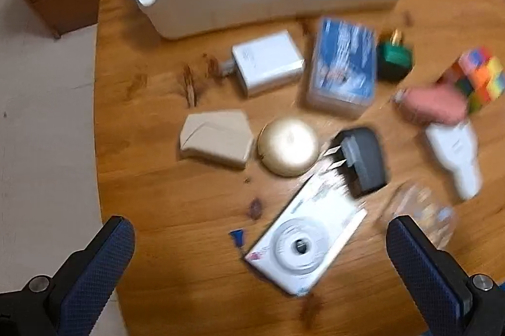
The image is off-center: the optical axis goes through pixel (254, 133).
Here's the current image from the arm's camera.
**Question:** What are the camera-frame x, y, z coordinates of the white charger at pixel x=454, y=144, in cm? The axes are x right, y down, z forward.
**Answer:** (18.9, 1.1, 24.6)

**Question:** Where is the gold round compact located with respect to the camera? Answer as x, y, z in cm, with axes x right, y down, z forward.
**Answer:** (2.4, 0.9, 24.5)

